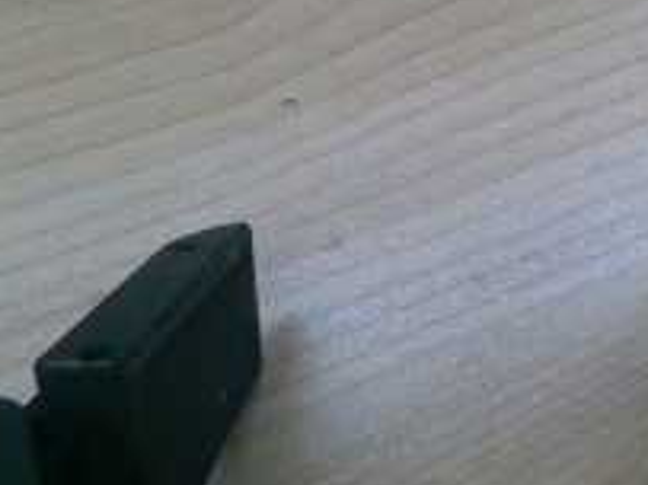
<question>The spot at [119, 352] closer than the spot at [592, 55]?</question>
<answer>yes</answer>
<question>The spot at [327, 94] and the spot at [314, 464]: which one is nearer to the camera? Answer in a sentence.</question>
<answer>When the spot at [327, 94] and the spot at [314, 464] are compared by distance to the camera, the closer is the spot at [314, 464].</answer>
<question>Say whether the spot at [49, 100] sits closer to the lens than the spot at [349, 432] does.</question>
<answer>no</answer>
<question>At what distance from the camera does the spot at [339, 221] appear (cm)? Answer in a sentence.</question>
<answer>The camera is separated from the spot at [339, 221] by 12.0 cm.</answer>
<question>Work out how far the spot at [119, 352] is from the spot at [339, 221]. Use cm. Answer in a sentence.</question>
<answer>In the real scene, the spot at [119, 352] and the spot at [339, 221] are separated by 6.0 cm, point to point.</answer>
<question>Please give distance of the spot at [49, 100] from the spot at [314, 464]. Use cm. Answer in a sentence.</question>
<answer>distance from the spot at [49, 100] to the spot at [314, 464] is roughly 8.6 cm</answer>
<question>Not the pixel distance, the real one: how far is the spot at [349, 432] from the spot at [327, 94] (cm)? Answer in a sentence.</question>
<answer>The spot at [349, 432] and the spot at [327, 94] are 6.3 cm apart.</answer>
